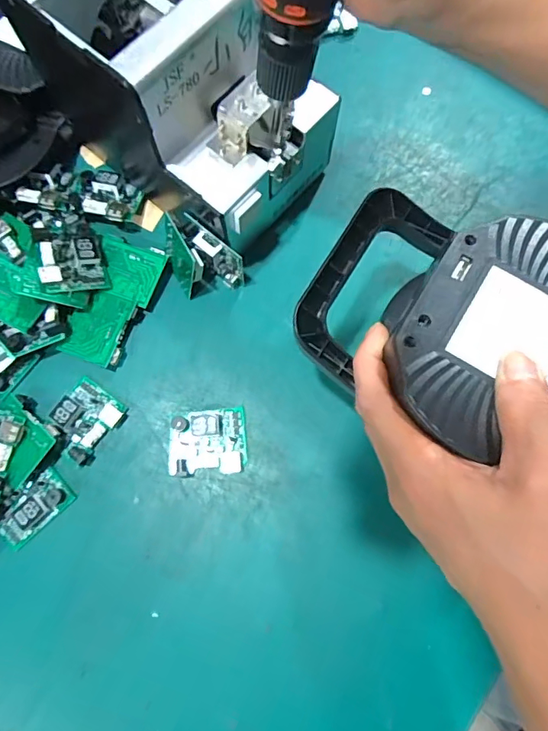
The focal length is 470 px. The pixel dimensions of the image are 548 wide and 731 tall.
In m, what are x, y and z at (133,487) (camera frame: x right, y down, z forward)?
(-0.105, 0.091, 0.351)

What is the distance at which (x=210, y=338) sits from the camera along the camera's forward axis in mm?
370

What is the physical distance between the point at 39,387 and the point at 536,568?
1.126 feet

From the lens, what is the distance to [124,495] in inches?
13.78

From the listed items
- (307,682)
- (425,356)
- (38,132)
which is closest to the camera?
(425,356)

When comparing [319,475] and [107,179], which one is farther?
[107,179]

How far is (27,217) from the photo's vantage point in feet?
1.268

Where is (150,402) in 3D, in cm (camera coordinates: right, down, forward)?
(-9.4, 2.8, 35.9)

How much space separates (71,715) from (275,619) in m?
0.150

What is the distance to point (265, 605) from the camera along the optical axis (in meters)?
0.342

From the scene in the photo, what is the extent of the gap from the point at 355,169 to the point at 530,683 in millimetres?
371

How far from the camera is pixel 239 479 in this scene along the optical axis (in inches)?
13.56

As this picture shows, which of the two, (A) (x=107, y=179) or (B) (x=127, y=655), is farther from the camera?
(A) (x=107, y=179)

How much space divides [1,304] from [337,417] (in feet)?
0.861

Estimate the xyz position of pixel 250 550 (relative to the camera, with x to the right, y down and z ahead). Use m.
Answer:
(-0.017, 0.137, 0.347)

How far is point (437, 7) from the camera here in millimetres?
194

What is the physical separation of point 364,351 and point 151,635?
258 mm

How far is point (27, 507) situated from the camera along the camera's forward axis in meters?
0.332

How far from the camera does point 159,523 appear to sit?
35.0 cm

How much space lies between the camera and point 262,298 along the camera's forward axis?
37.6 centimetres

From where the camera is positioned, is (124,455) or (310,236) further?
(310,236)

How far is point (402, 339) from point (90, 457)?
0.808ft

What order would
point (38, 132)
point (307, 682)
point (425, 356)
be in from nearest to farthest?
1. point (425, 356)
2. point (307, 682)
3. point (38, 132)
